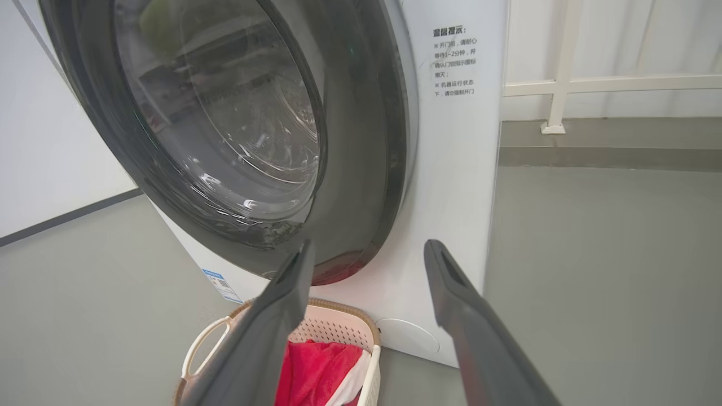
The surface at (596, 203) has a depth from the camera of 66.6 cm.
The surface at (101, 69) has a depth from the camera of 32.3 cm.
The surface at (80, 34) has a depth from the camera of 28.7 cm.
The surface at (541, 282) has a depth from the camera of 52.5 cm.
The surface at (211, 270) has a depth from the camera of 57.1 cm.
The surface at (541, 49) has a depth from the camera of 74.6 cm.
